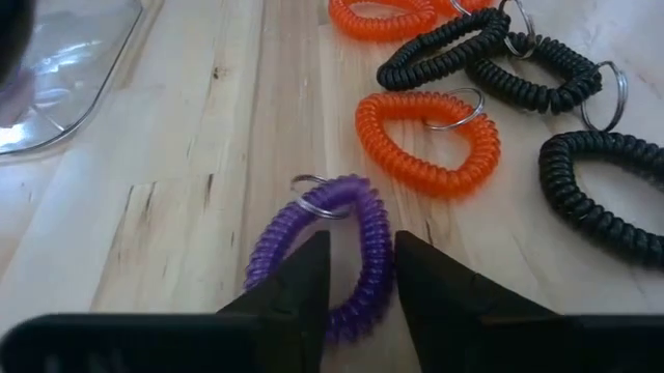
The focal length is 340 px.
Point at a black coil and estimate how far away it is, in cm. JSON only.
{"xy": [402, 76], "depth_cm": 14.8}
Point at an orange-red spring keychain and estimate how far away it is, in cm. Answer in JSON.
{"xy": [443, 182], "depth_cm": 12.0}
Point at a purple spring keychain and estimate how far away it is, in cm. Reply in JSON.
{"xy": [344, 191], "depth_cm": 11.8}
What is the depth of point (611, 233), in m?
0.100
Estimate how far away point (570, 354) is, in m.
0.039
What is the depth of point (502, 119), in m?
0.140
